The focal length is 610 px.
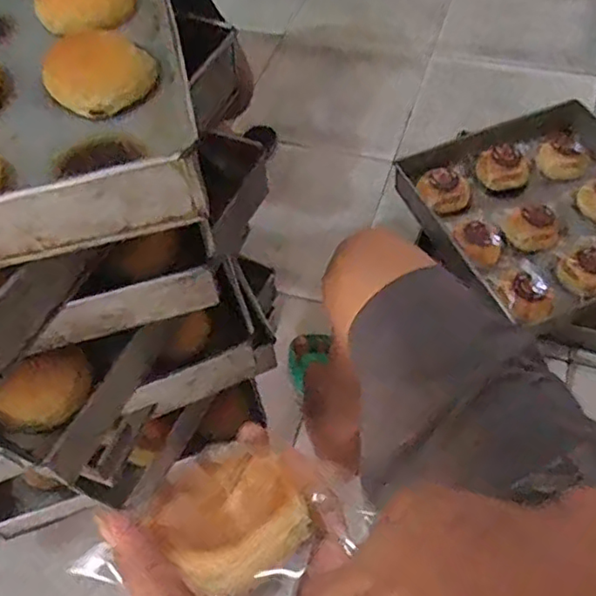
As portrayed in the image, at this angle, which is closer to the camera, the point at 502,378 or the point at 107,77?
the point at 502,378

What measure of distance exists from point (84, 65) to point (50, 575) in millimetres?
741

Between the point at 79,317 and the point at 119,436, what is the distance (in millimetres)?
182

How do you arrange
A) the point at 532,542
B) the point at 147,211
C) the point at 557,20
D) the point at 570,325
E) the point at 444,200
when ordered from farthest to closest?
the point at 557,20
the point at 444,200
the point at 570,325
the point at 147,211
the point at 532,542

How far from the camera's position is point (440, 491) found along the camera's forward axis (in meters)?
0.27

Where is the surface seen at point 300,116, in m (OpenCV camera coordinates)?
(0.005, -0.404, 1.360)

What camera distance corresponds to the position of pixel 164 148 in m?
0.50

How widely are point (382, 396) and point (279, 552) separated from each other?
8.85 inches

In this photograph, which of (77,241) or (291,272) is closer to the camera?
(77,241)

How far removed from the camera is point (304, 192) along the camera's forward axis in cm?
126.8

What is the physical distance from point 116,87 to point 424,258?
0.991ft

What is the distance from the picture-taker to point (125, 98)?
507 millimetres

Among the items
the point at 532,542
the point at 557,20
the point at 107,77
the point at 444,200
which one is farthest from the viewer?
the point at 557,20

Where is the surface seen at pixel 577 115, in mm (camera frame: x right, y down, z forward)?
(513, -336, 1124)

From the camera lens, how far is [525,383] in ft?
1.51

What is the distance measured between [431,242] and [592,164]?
330 millimetres

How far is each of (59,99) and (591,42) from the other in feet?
4.46

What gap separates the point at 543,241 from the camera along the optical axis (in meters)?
1.03

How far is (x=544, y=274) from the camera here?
100.5 cm

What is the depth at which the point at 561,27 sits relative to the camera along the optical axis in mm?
1443

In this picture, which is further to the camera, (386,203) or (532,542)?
(386,203)

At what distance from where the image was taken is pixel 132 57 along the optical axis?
527 mm

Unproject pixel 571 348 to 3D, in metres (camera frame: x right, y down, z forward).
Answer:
(0.453, 0.085, 1.014)
